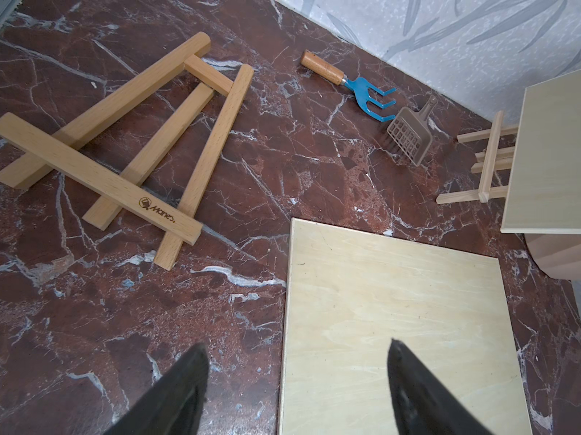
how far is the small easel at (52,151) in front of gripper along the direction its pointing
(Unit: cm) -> 16.1cm
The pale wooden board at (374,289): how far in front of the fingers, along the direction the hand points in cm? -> 21.5cm
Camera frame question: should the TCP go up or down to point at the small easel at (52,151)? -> up
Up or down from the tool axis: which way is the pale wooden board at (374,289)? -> down
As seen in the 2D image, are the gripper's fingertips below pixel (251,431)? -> no
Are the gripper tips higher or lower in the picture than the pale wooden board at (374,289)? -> lower
